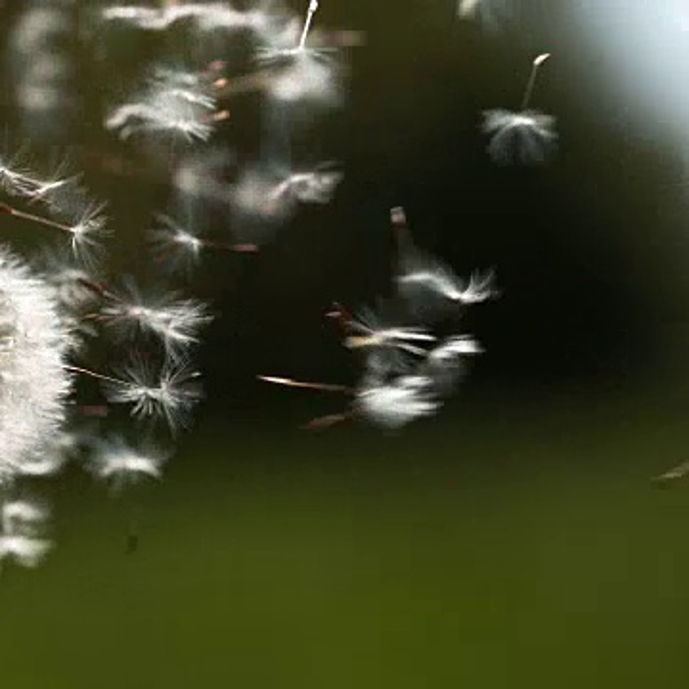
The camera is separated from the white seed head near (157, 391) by 6 inches.
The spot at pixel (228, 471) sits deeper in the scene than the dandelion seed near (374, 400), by 2 inches.
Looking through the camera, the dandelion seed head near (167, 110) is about 7 inches away.
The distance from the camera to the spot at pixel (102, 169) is 7 inches.
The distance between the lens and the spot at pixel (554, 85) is 8 inches.
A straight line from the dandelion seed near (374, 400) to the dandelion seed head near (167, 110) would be 1 inch long.
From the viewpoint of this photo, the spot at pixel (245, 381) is 8 inches away.
